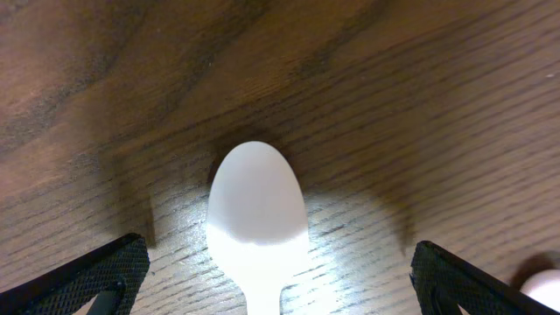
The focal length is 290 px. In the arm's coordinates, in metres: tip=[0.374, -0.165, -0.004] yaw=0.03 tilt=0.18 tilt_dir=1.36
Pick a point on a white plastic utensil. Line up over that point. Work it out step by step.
White plastic utensil: pixel (257, 237)
Spot straight below the gripper: (276, 258)
Offset right in the picture: about -0.006 m
Offset up in the picture: about 0.008 m
Picture right, in the arm's axes = (cos(yaw), sin(yaw)) = (cos(0.03), sin(0.03)) = (1.000, 0.030)
Picture up, in the arm's axes = (-sin(yaw), cos(yaw)) = (-0.030, 1.000)
Move = offset right * picture right + offset up * picture up = -0.006 * (1.000, 0.030) + 0.008 * (-0.030, 1.000) = (-0.006, 0.008) m
Goal = tip + move = (0.374, -0.165) + (-0.006, 0.008) = (0.368, -0.157) m
Distance to move = sqrt((-0.006)^2 + 0.008^2) = 0.010 m
Lined up to begin with (within 0.02 m)? 0.010 < 0.02, so yes
